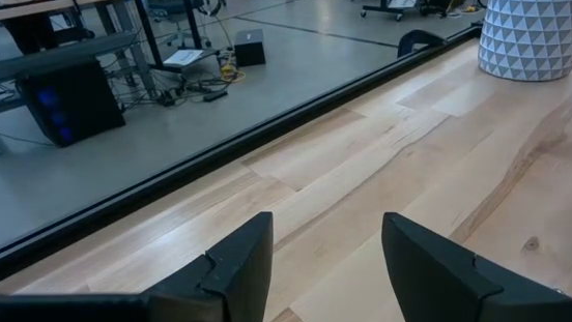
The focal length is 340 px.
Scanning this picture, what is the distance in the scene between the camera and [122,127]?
8.022ft

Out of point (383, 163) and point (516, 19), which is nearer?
point (383, 163)

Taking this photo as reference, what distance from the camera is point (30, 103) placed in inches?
83.90

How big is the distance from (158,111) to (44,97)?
705 millimetres

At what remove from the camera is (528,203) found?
0.28 m

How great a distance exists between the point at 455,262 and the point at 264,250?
0.05 metres

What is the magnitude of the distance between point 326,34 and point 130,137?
2506 mm

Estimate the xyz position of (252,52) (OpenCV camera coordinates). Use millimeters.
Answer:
(-324, -1053, 3284)

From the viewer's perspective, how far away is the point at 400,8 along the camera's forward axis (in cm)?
412.0

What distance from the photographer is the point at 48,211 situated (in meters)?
1.74

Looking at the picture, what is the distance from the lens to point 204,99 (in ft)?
8.76

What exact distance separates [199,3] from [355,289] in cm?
343.2

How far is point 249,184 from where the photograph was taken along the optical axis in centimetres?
34.3

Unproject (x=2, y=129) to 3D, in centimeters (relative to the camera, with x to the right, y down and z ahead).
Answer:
(-217.7, -23.8, 263.9)

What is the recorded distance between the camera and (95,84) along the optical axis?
2303 millimetres

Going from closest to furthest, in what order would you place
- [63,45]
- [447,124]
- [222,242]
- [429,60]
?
[222,242] < [447,124] < [429,60] < [63,45]

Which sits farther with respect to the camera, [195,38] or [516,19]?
[195,38]

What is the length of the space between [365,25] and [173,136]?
281.8 centimetres

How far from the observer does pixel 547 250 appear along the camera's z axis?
23.6cm

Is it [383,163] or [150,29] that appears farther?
[150,29]

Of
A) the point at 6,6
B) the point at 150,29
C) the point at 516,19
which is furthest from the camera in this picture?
the point at 150,29

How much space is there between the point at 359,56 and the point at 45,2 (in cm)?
237.1

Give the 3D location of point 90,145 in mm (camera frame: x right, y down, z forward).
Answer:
(-1300, -103, 2272)
